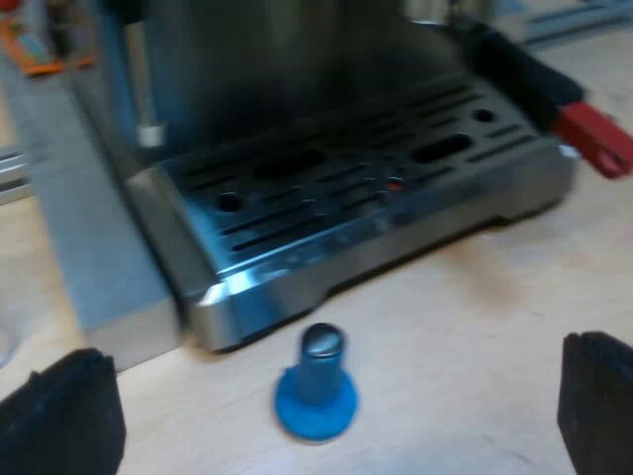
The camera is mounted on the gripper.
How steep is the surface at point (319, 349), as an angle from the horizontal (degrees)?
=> around 6°
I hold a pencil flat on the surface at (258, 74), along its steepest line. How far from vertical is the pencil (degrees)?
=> around 2°
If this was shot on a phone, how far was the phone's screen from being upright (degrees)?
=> around 46°
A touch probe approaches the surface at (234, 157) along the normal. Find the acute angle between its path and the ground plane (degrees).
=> around 87°
